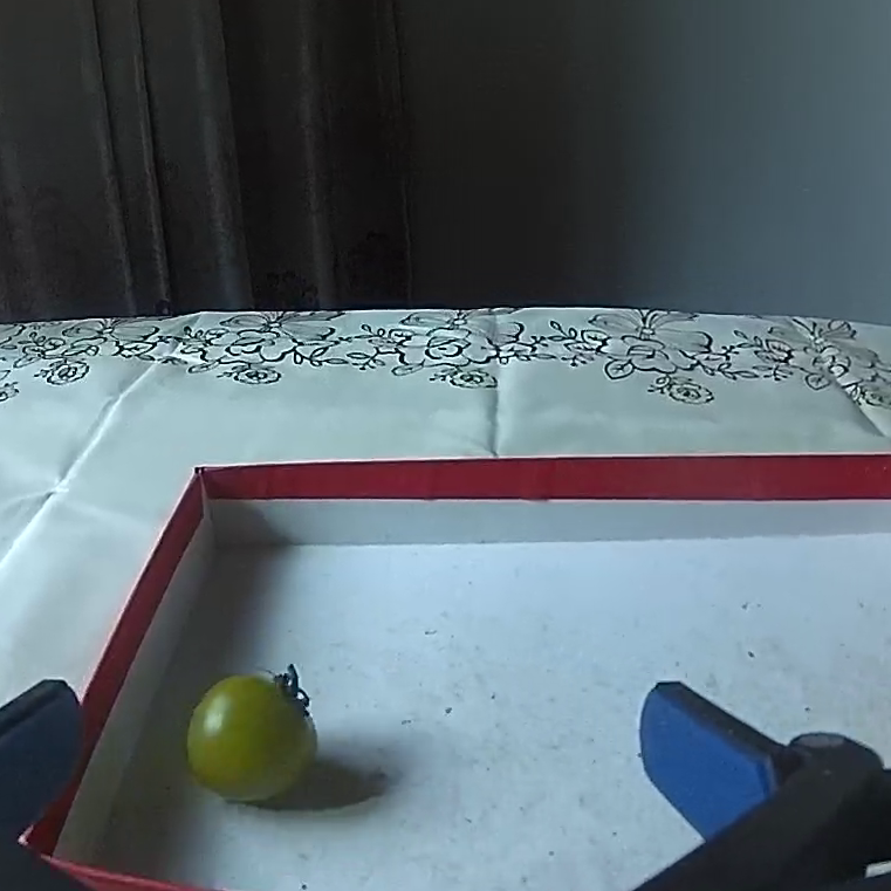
If this photo were placed immediately to the right of another photo, would the small green tomato located at (251, 737) be closer to the join than to this photo's outer edge? Answer: yes
The small green tomato located at (251, 737) sits toward which compass direction, east or west, if this photo was taken with the camera level and looking south? Answer: east
